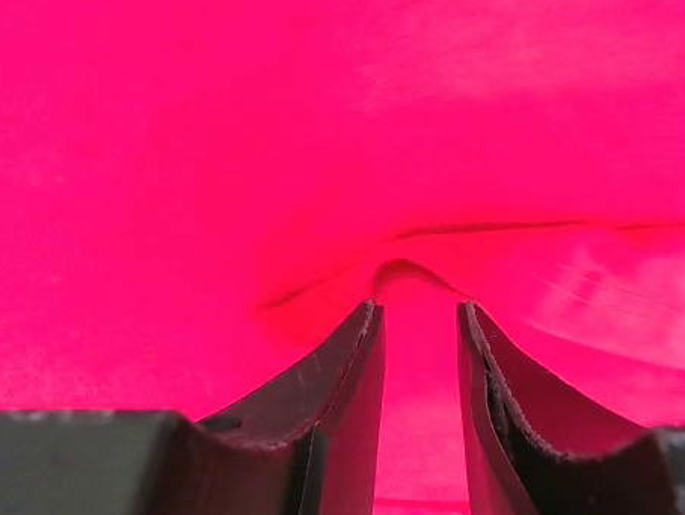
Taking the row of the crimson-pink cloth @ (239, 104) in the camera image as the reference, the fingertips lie below it.
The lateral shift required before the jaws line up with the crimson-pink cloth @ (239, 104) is 5.1 cm left.
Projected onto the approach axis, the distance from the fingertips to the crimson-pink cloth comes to 5.5 cm.
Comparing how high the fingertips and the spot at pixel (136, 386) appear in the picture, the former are higher.
